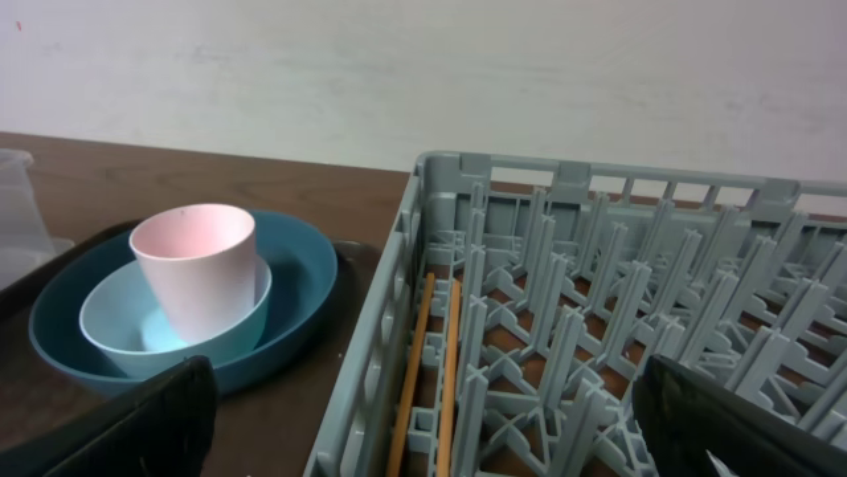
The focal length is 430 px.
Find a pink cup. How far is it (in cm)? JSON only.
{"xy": [192, 244], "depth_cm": 31.4}
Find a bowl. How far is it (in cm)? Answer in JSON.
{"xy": [125, 325], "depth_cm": 30.4}
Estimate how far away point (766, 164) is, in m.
0.539
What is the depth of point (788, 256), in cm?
41.7
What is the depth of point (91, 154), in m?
0.642
